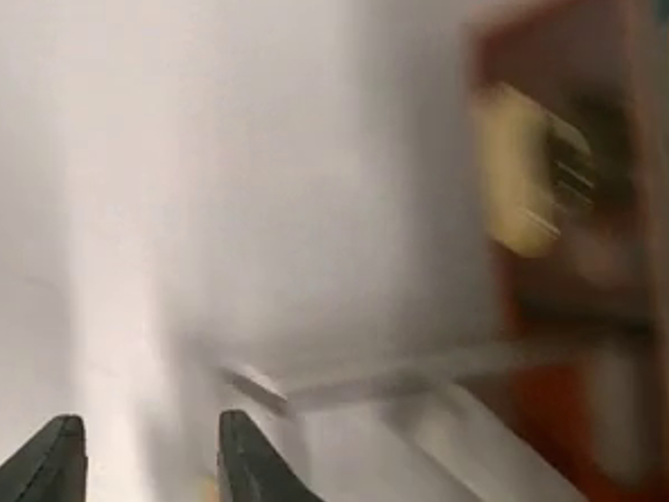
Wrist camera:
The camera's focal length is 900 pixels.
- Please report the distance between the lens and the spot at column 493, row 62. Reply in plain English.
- From where the picture was taken, the spot at column 493, row 62 is about 0.261 m away.
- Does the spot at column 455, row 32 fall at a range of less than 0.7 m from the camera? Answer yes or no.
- yes
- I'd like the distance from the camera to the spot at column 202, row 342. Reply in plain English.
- The z-distance from the camera to the spot at column 202, row 342 is 0.245 m.
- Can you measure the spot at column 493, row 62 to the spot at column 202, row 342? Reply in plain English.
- The distance from the spot at column 493, row 62 to the spot at column 202, row 342 is 0.112 m.
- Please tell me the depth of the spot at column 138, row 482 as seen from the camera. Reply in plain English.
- The distance from the camera to the spot at column 138, row 482 comes out to 0.239 m.
